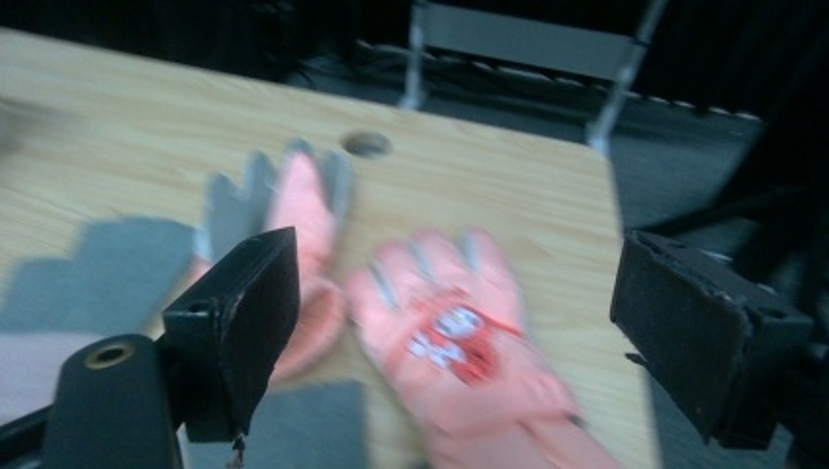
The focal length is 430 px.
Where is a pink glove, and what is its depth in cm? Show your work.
Pixel: (436, 298)
Edges: (407, 407), (527, 341)
Size in pixels = √((527 - 407)² + (407 - 341)²) = 137 px
True size ≈ 7.3 cm
Distance from the camera = focal length × true size / size in pixels = 430 × 7.3 / 137 = 22.9 cm
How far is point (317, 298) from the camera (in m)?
0.24
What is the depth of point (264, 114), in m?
0.47
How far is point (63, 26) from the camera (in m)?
1.11
